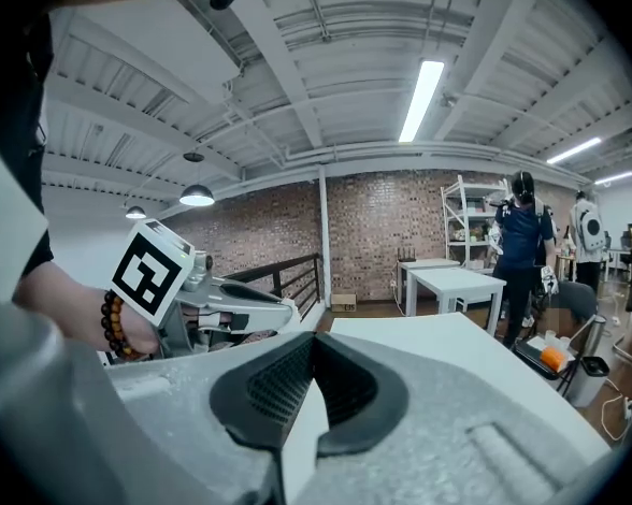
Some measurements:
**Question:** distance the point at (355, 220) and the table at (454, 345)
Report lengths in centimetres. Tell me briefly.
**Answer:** It's about 255 centimeters.

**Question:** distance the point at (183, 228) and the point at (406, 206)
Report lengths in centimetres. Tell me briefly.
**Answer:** It's about 539 centimeters.

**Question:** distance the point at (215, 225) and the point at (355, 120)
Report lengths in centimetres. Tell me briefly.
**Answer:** It's about 356 centimeters.

